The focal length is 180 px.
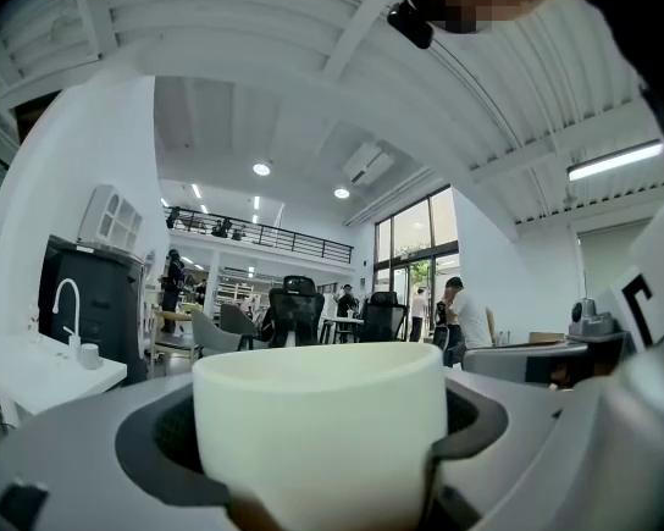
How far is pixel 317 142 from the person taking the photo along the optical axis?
506.2 centimetres

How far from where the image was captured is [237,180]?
5.914 meters

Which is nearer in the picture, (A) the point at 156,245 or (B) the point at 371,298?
(B) the point at 371,298

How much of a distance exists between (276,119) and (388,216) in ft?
15.813

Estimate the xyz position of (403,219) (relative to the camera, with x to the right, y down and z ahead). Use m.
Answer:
(2.374, -1.557, 5.924)

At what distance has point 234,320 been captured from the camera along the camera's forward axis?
57.63 inches

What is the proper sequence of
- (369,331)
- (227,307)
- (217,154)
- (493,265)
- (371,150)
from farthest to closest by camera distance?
(217,154) → (371,150) → (493,265) → (369,331) → (227,307)

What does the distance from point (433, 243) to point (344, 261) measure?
3495 millimetres

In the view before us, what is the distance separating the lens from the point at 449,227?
4.294 m

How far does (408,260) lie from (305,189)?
14.723 feet

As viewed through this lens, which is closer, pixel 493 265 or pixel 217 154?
pixel 493 265

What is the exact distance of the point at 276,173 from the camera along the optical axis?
6.282 m

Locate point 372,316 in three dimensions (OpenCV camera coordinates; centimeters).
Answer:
(46.9, 58.2, 203.9)

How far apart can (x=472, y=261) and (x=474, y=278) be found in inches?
14.02

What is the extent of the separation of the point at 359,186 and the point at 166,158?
7.089 metres

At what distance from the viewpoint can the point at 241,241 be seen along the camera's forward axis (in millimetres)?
5876

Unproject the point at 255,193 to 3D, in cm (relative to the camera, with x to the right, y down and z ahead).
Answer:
(-275.9, -266.9, 626.4)

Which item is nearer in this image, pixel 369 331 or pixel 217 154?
pixel 369 331

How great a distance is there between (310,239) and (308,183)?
214.7 centimetres

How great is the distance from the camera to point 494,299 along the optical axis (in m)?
2.741

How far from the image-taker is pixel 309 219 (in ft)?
23.154

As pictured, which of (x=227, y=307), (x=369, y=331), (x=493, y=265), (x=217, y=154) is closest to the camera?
(x=227, y=307)

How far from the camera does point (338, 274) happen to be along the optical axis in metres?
7.022
